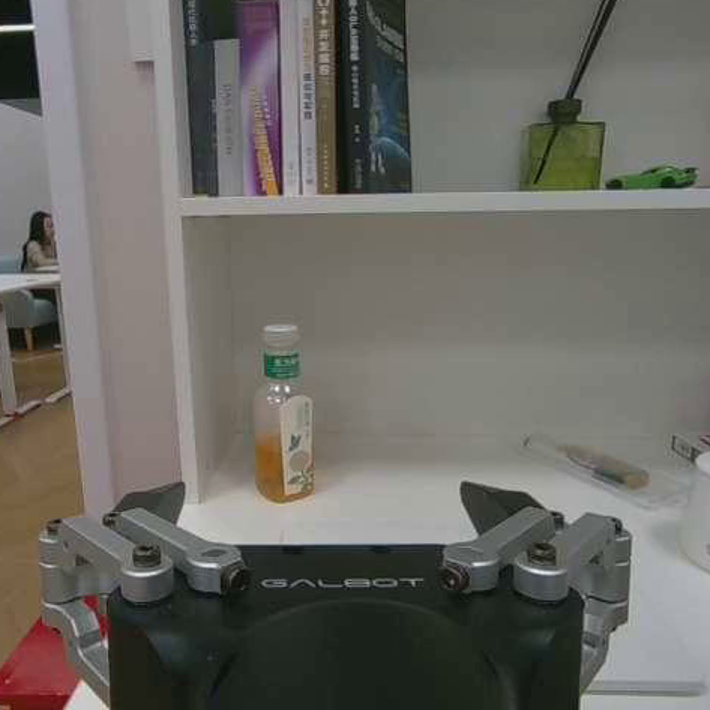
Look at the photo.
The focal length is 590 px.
Query: Estimate the physical length of the bottle seen at (282, 410) from the picture.
Result: 20.5 centimetres.
Query: Can you tell whether the bottle seen at (282, 410) is broader than 10 centimetres? True or false?
Result: False.
